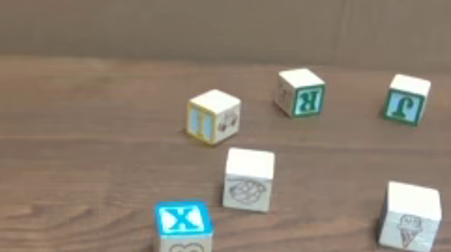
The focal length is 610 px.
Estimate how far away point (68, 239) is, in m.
0.373
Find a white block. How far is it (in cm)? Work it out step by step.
Position in the image: (247, 163)
Opposite edges: (245, 210), (252, 152)
Apparent span = √((252 - 245)² + (210 - 152)²) = 58 px
True span ≈ 3.8 cm
Distance = focal length × true span / apparent span = 610 × 3.8 / 58 = 40.0 cm
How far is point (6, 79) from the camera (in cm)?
56.9
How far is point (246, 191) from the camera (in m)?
0.395
